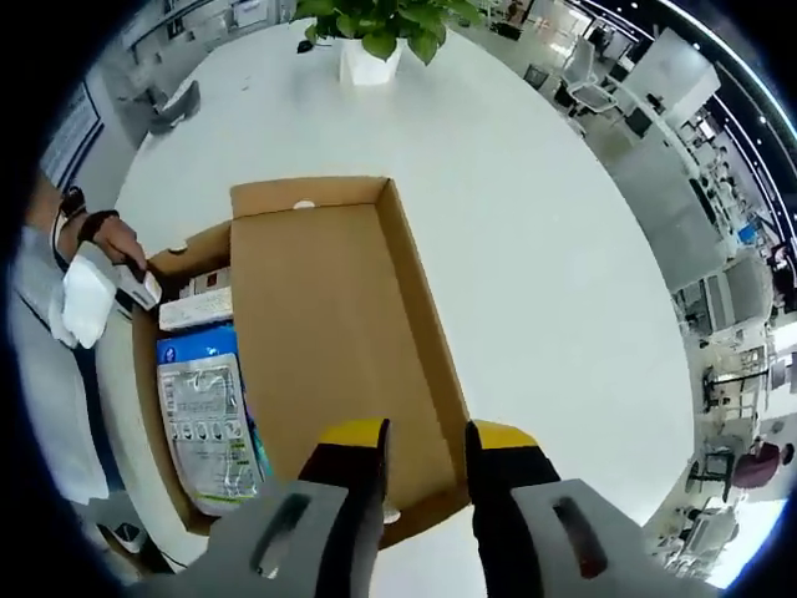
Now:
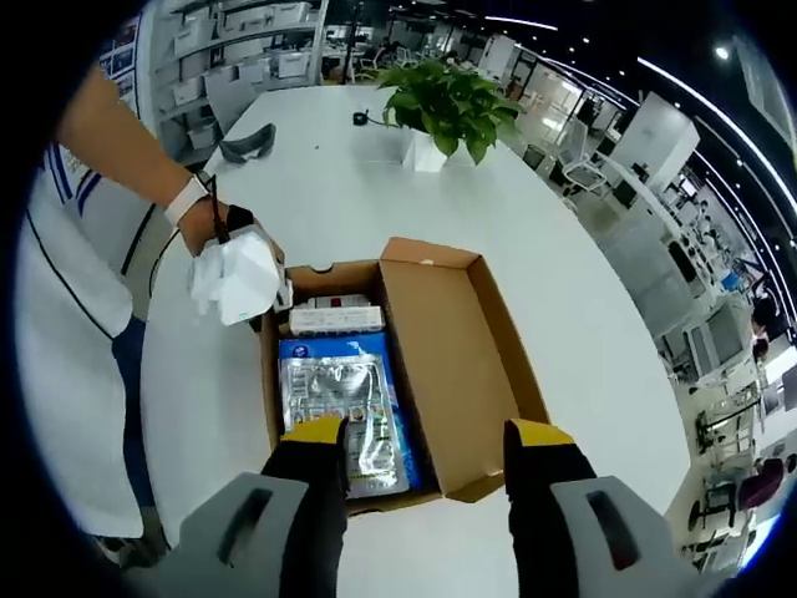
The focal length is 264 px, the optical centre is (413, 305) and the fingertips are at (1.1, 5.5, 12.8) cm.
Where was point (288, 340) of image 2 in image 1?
[163, 340]
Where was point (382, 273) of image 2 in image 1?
[232, 239]
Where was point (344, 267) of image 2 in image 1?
[198, 239]
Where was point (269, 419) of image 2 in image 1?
[152, 436]
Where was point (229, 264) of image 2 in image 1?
[66, 296]
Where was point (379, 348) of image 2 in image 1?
[231, 344]
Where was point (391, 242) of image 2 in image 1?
[237, 193]
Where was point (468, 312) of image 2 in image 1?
[369, 265]
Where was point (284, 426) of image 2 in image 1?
[167, 444]
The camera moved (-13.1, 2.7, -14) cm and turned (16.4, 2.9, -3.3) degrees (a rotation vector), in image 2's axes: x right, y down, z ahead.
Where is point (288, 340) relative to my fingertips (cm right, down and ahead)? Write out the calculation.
Match in image 1: (163, 340)
Lens distortion: too large to triangulate
Estimated depth: about 29.3 cm
Right of the camera: about -15.3 cm
Down from the camera: about 4.3 cm
Offset = (right, down, depth) - fingertips = (-15.3, 4.3, 29.3) - (1.1, 5.5, 12.8) = (-16.4, -1.2, 16.5) cm
Between the fingers? no
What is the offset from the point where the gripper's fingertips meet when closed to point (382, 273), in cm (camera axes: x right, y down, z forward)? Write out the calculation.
Match in image 1: (232, 239)
Lens distortion: too large to triangulate
Estimated depth: about 33.0 cm
Right of the camera = (x - centre x) * depth / focal length = (382 - 413) * 33.0 / 264 = -3.9 cm
Down from the camera = (y - centre y) * depth / focal length = (273 - 305) * 33.0 / 264 = -4.0 cm
Offset = (right, down, depth) - fingertips = (-3.9, -4.0, 33.0) - (1.1, 5.5, 12.8) = (-5.0, -9.5, 20.2) cm
Between the fingers? no
